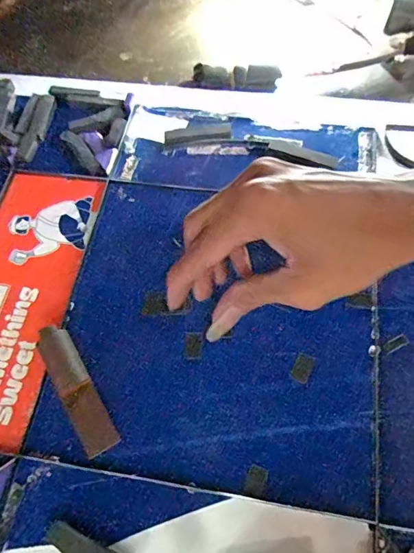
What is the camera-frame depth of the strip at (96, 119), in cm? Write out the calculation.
Edges: (70, 131), (124, 111)
Actual size across the view ≈ 4.7 cm
Apparent size = sqrt((124 - 70)^2 + (131 - 111)^2) = 58 px
Focal length ≈ 440 px
Distance = focal length * actual size / apparent size = 440 * 4.7 / 58 = 35.7 cm
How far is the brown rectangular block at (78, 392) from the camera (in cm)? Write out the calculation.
Edges: (44, 327), (106, 451)
Actual size across the view ≈ 8.1 cm
Apparent size = sqrt((106 - 44)^2 + (451 - 327)^2) = 139 px
Distance = focal length * actual size / apparent size = 440 * 8.1 / 139 = 25.6 cm
